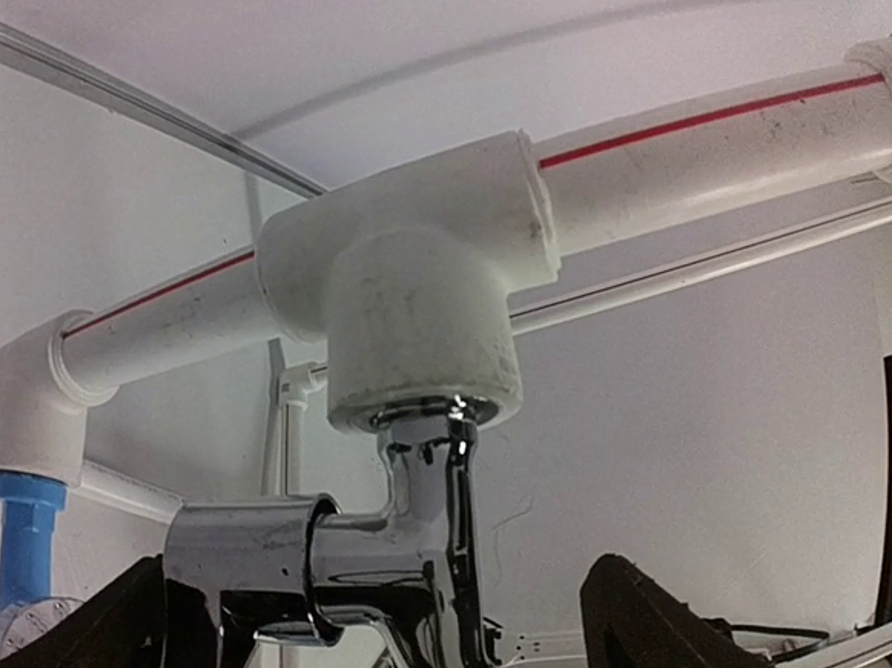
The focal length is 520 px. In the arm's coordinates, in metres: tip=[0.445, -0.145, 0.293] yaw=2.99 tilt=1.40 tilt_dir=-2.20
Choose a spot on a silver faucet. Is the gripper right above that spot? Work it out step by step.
Silver faucet: at (432, 501)
Where the gripper would land: (389, 586)
Error right in the picture ≈ -0.009 m (measured in the arm's xy plane; from this camera angle, the point appears right of the landing spot)
Error up in the picture ≈ 0.014 m
Picture right, in the arm's axes = (cos(yaw), sin(yaw)) = (cos(2.99), sin(2.99)) = (-0.989, 0.151)
Picture up, in the arm's axes = (-sin(yaw), cos(yaw)) = (-0.151, -0.989)
Move = error right × picture right + error up × picture up = -0.009 × (-0.989, 0.151) + 0.014 × (-0.151, -0.989) = (0.007, -0.015) m
Target = tip + move = (0.445, -0.145) + (0.007, -0.015) = (0.452, -0.160) m
Length of the move = √(0.007² + (-0.015)²) = 0.017 m
Lined up (within 0.02 m)? 0.017 < 0.02, so yes
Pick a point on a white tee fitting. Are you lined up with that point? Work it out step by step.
White tee fitting: at (416, 317)
Where the gripper would land: (389, 586)
Error right in the picture ≈ -0.025 m (measured in the arm's xy plane; from this camera angle, the point appears right of the landing spot)
Error up in the picture ≈ 0.044 m
Picture right, in the arm's axes = (cos(yaw), sin(yaw)) = (cos(2.99), sin(2.99)) = (-0.989, 0.151)
Picture up, in the arm's axes = (-sin(yaw), cos(yaw)) = (-0.151, -0.989)
Move = error right × picture right + error up × picture up = -0.025 × (-0.989, 0.151) + 0.044 × (-0.151, -0.989) = (0.018, -0.047) m
Target = tip + move = (0.445, -0.145) + (0.018, -0.047) = (0.463, -0.192) m
Length of the move = √(0.018² + (-0.047)²) = 0.050 m
Lined up (within 0.02 m)? 0.050 ≥ 0.02, so no
